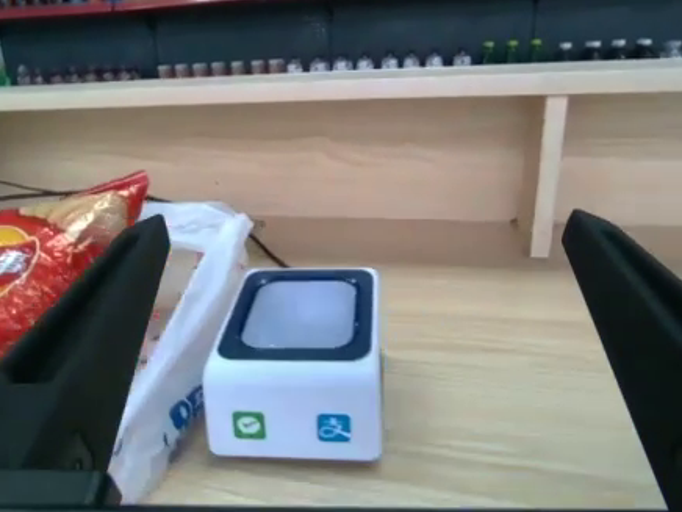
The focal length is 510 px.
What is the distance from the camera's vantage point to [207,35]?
73.89 inches

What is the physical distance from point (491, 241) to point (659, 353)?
49.2cm

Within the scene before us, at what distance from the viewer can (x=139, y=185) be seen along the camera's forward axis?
0.374 m

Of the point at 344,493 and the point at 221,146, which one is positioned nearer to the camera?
the point at 344,493

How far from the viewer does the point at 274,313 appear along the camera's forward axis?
1.066ft

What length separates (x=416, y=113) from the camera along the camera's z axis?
58.3 cm

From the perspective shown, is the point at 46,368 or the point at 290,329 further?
the point at 290,329

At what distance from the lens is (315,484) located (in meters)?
0.280

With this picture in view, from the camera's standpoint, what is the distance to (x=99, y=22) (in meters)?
1.903

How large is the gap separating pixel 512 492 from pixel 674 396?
0.716 feet

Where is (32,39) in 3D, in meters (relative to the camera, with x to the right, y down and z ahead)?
(-1.203, -0.841, 1.969)

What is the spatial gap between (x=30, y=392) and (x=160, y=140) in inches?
24.86

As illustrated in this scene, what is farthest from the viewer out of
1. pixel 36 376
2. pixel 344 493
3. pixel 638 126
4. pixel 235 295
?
pixel 638 126

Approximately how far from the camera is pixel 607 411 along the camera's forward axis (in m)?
0.323

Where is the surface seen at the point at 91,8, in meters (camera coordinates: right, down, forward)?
(-0.826, -0.818, 1.677)

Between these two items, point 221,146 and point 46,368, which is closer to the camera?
point 46,368

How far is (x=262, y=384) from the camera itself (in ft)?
0.920

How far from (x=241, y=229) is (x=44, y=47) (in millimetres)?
2089

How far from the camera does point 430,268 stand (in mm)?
516

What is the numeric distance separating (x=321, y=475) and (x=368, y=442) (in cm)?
3.2

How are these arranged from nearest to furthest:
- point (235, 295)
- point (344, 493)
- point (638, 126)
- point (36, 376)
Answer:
point (36, 376), point (344, 493), point (235, 295), point (638, 126)

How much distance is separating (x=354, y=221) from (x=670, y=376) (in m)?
0.559

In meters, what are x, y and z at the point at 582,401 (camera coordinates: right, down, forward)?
(0.155, 0.093, 0.332)
